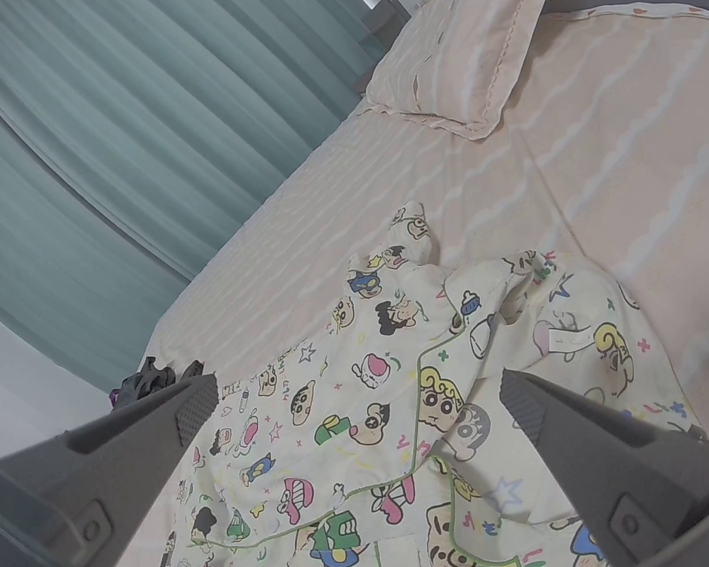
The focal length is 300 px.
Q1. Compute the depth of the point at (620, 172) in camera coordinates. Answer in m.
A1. ~0.199 m

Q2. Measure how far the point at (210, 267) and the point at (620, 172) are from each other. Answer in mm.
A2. ~1378 mm

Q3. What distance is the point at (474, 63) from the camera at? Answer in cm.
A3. ~36.0 cm

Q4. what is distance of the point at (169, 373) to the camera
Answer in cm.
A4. ~72.1 cm

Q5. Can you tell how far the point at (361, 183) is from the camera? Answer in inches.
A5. ~22.7 in

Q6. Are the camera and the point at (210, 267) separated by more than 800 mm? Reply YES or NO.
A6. YES

